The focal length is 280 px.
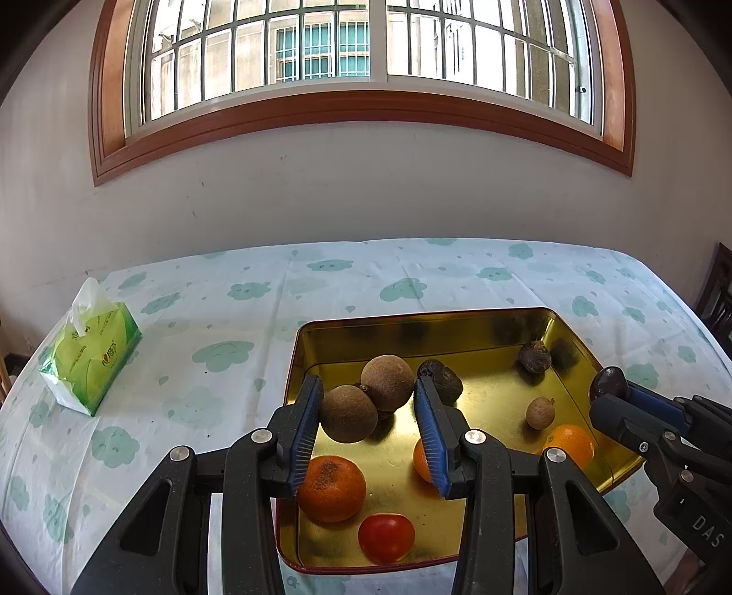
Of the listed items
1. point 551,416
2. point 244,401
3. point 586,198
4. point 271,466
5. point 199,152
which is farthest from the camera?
point 586,198

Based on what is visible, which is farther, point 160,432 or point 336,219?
point 336,219

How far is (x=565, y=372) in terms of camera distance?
214 millimetres

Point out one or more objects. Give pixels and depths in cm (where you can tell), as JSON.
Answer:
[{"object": "green tissue pack", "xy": [91, 353]}, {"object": "small brown longan", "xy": [540, 412], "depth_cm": 17.4}, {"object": "gold metal tray", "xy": [457, 327], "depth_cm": 23.8}, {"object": "red tomato", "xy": [386, 537], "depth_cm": 10.9}]

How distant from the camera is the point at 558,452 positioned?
64 millimetres

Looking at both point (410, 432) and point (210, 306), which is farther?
point (210, 306)

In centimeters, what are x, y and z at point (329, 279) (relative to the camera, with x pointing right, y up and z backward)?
(-5.2, 4.1, -38.0)

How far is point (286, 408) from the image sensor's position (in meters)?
0.095

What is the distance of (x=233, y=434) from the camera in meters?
0.186

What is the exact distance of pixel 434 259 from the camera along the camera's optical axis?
0.430 metres

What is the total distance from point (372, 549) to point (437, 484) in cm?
7.8

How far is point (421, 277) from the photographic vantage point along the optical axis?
0.386 meters

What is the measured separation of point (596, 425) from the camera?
99 millimetres

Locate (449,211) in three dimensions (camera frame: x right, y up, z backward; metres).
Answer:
(0.183, 0.222, -0.586)

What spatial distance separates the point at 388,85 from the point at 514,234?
0.475 m

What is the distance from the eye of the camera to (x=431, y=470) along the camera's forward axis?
84mm

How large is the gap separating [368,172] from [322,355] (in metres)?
0.437

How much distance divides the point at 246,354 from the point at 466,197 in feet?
1.798
